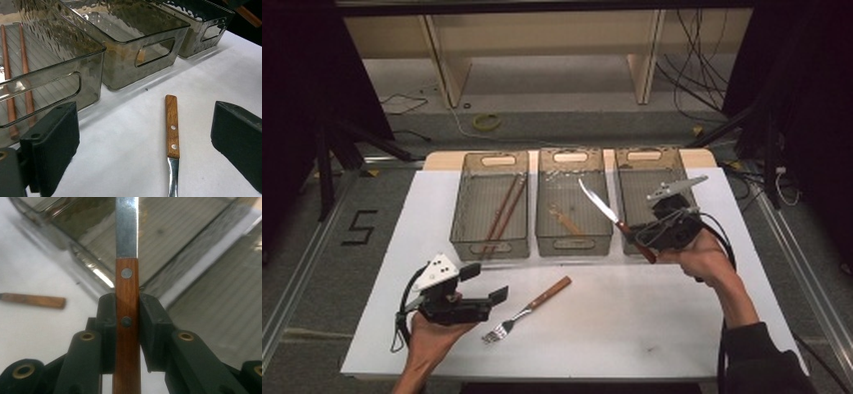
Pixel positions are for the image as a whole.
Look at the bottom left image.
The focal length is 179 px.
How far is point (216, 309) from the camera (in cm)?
21.2
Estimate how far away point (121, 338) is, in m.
0.09
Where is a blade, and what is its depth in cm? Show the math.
Position in the image: (126, 225)
Endpoints: (116, 227), (137, 227)
Size in the image = 137 − 116 = 21 px
Physical size ≈ 1.1 cm
Distance from the camera = focal length × physical size ÷ size in the image = 179 × 1.1 ÷ 21 = 9.4 cm
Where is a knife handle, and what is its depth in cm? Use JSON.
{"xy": [126, 299], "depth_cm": 8.5}
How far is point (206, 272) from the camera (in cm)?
23.8
